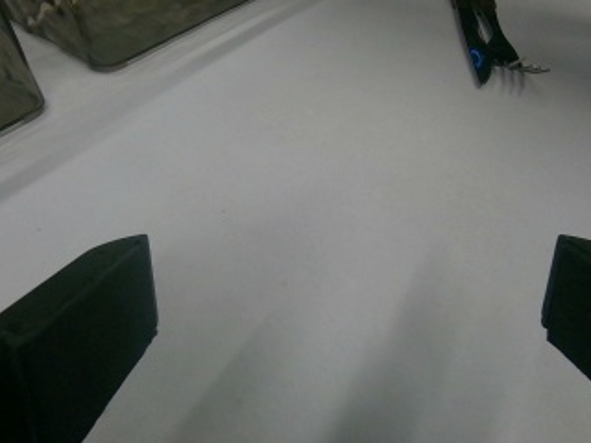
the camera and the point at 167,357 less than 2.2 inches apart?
No
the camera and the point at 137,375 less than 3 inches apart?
No
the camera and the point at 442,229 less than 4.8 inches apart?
No
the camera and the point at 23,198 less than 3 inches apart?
No
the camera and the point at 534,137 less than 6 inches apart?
No
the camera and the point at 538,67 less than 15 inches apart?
Yes
